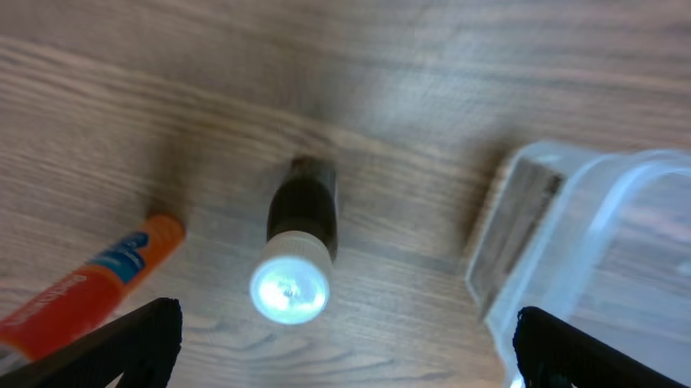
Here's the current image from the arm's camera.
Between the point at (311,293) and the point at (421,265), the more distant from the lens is the point at (421,265).
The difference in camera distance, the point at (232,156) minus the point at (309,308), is 9 cm.
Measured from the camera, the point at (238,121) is 21 cm away.
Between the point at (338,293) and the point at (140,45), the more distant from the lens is the point at (338,293).
